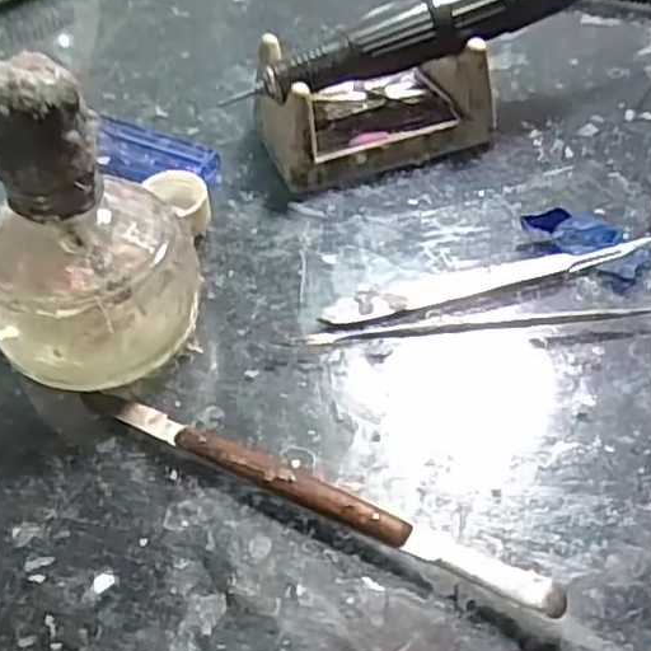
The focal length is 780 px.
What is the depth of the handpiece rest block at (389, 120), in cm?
34.7
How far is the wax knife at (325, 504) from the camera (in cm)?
25.1
